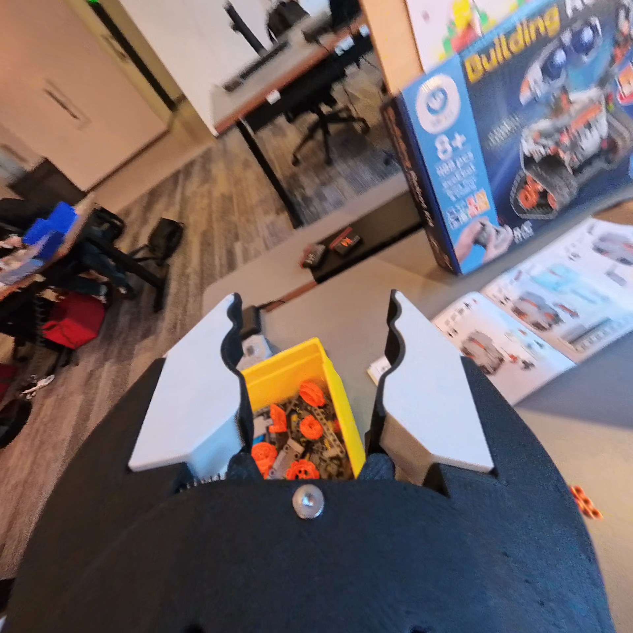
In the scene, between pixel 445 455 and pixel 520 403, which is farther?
pixel 520 403

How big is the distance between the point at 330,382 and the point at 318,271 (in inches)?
11.36

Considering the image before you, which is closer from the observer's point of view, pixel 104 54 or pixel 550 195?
pixel 550 195

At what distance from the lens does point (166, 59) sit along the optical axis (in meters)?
3.138

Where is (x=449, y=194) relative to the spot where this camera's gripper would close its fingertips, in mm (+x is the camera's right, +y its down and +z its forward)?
(155, -128, 156)

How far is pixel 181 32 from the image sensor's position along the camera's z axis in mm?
3006

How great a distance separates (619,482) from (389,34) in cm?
49.6

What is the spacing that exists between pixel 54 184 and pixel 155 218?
1225 millimetres

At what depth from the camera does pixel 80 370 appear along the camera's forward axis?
2156 mm

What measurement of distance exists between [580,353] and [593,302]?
0.218 feet

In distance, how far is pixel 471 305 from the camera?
336 mm

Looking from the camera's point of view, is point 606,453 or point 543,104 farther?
point 543,104

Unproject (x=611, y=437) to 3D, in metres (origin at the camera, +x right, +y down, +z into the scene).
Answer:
(0.266, 0.109, 0.240)

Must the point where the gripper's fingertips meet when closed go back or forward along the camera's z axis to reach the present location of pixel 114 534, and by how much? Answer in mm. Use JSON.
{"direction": "back", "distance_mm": 104}

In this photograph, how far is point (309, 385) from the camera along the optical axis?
34.9 centimetres

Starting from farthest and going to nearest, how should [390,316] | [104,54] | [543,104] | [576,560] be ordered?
[104,54] → [543,104] → [390,316] → [576,560]

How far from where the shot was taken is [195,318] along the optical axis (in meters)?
1.856

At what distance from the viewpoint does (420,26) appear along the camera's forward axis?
11.74 inches

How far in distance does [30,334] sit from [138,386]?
3.261 meters

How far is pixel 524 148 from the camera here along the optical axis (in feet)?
0.966

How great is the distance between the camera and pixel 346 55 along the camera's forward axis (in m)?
1.248

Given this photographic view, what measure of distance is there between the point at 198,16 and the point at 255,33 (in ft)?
2.045

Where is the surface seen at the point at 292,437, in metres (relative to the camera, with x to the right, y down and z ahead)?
(-0.032, 0.161, 0.353)

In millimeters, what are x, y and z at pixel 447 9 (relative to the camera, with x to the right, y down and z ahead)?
(145, -340, 294)

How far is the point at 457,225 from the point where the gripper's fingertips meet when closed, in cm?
26.4

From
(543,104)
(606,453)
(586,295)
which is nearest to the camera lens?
(606,453)

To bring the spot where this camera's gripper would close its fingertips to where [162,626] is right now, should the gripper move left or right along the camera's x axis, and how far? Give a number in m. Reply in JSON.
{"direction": "left", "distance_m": 0.021}
